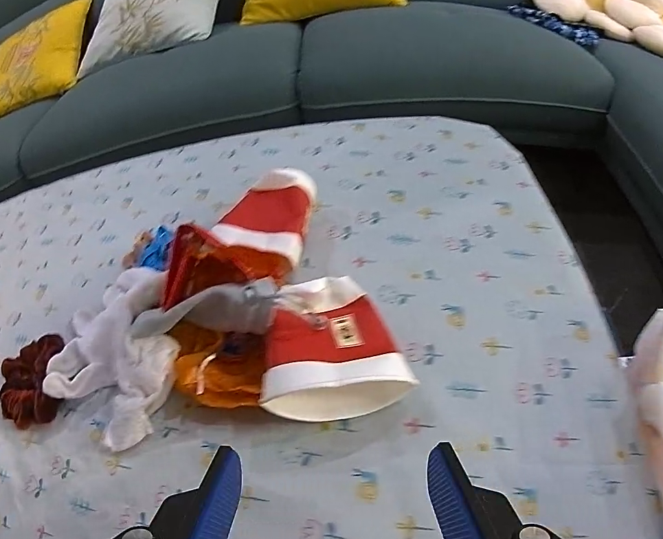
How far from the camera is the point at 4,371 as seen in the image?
0.27 metres

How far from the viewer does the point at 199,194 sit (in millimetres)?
426

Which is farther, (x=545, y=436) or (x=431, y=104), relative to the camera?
(x=431, y=104)

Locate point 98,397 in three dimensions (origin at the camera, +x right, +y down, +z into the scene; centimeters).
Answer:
(-17.7, 9.0, 27.7)

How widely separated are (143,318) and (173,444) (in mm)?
84

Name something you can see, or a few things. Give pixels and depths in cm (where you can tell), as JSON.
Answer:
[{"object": "white crumpled cloth", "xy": [112, 364]}, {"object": "dark red scrunchie", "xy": [29, 381], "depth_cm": 27.2}, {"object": "orange wrapper", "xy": [222, 377], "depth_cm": 25.5}, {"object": "teal sofa", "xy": [400, 68], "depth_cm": 78.1}, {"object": "blue wrapper", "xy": [156, 250], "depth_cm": 32.9}]

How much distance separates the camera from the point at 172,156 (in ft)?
1.62

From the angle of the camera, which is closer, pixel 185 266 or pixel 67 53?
pixel 185 266

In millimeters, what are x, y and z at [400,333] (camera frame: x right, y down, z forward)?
(48, 44, 288)

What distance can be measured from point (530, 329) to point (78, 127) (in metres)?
0.99

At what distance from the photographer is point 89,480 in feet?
0.76

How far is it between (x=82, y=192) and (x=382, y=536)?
20.12 inches

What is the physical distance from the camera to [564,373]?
0.831 feet

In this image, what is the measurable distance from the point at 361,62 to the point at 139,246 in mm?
631

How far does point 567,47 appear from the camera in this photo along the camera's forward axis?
803 millimetres

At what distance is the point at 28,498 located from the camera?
222 millimetres

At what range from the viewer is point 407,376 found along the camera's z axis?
0.24 metres

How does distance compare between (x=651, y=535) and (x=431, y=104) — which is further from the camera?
(x=431, y=104)
